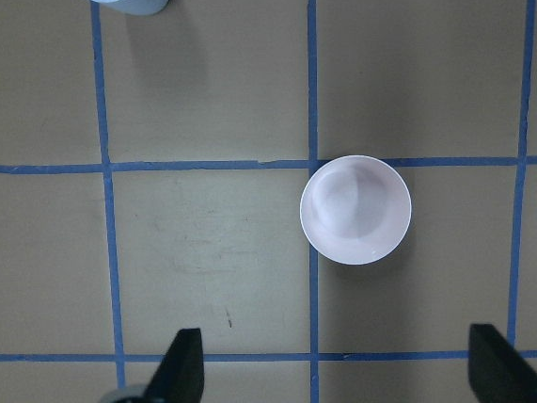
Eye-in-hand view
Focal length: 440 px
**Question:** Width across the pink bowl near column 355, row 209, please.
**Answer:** roughly 12.0 cm

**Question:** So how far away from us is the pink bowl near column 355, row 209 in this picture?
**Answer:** roughly 50.7 cm

